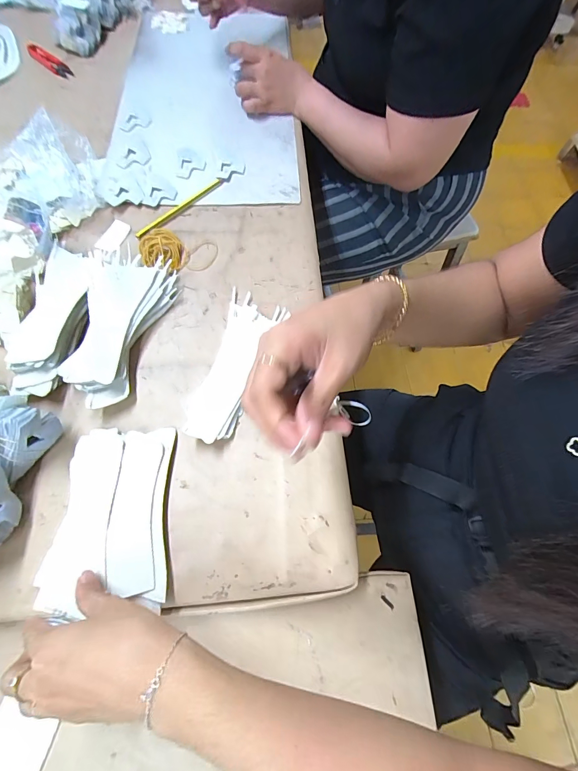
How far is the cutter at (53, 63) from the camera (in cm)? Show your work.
Edge pixels: (27, 43), (72, 76)
True size across the line of sight: about 10.2 cm
Size in pixels = sqrt((72 - 27)^2 + (76 - 43)^2) = 56 px
Focal length: about 350 px
Distance from the camera = focal length * true size / size in pixels = 350 * 10.2 / 56 = 63.7 cm
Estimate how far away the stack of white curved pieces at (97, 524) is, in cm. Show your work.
Edge pixels: (80, 437), (80, 618)
True size across the line of sight: about 17.4 cm
Size in pixels = 618 - 437 = 181 px
Distance from the camera = focal length * true size / size in pixels = 350 * 17.4 / 181 = 33.6 cm
